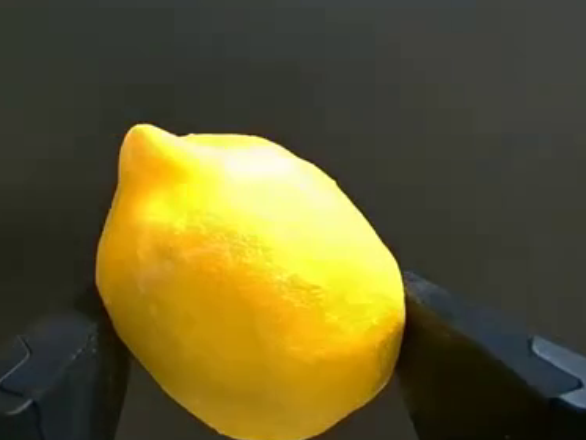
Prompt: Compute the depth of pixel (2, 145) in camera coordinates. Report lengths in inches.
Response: Roughly 7.0 inches from the viewpoint.

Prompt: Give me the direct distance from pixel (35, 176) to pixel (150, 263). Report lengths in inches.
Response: It's about 5.1 inches.

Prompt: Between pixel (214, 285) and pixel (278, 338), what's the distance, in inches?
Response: Looks like 0.5 inches.

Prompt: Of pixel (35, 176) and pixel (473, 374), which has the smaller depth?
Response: Pixel (473, 374) sits closer.

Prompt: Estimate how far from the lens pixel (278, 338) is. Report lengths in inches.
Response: It's roughly 3.1 inches from the lens.

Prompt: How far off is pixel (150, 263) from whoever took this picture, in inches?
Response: The camera is 3.1 inches from pixel (150, 263).

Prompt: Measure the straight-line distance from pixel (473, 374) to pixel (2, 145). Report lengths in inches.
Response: I'd say 6.8 inches.

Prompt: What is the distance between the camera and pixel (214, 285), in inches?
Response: I'd say 3.0 inches.

